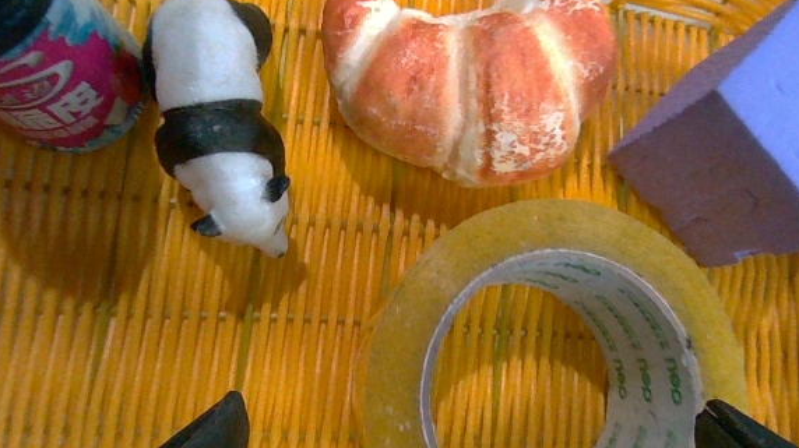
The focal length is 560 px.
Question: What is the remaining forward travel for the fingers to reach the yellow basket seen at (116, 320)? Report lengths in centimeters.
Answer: Estimated 7.3 cm.

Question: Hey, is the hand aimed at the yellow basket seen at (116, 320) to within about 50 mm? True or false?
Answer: False.

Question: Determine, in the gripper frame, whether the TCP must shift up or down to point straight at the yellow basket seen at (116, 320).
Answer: The gripper should go down.

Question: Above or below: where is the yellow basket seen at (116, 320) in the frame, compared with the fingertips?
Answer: The yellow basket seen at (116, 320) appears above the fingertips in the frame.

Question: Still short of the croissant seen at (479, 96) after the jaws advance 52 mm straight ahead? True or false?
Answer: True.

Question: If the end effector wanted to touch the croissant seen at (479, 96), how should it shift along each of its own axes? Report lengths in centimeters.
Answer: It's 1.0 cm right, 4.0 cm up and 8.9 cm forward.

